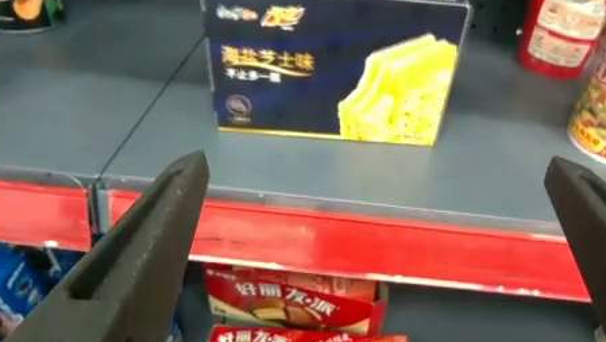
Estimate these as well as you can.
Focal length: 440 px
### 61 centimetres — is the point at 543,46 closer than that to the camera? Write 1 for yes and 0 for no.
1

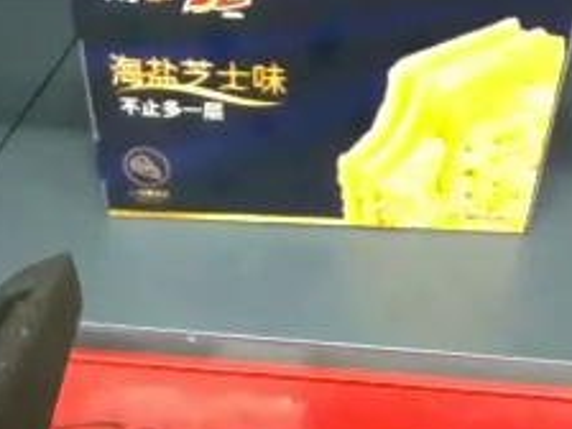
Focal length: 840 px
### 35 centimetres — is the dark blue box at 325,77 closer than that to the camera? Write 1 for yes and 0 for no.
1

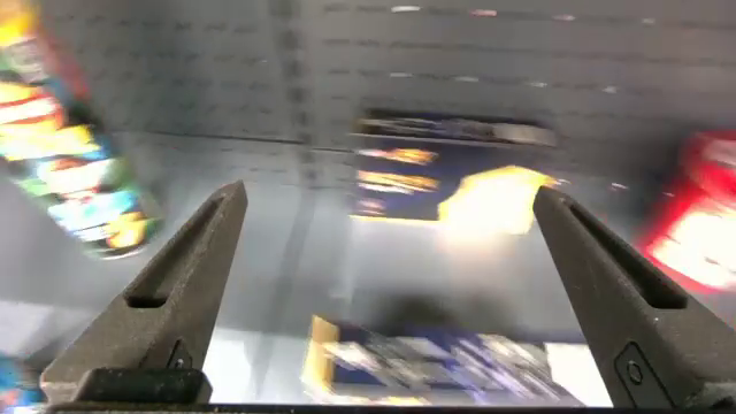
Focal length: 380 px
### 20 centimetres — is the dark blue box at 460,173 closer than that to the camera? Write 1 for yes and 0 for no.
0

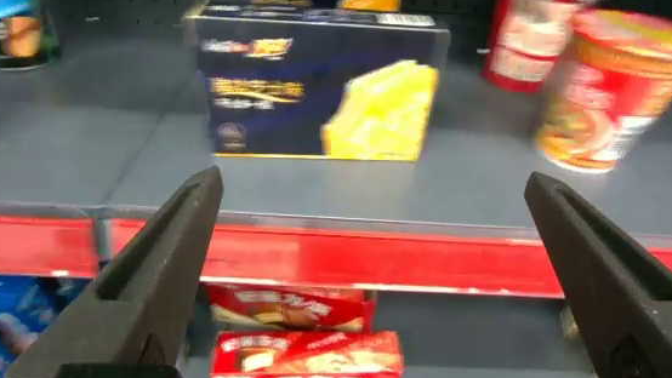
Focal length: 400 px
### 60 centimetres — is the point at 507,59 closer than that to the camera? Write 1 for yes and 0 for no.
1

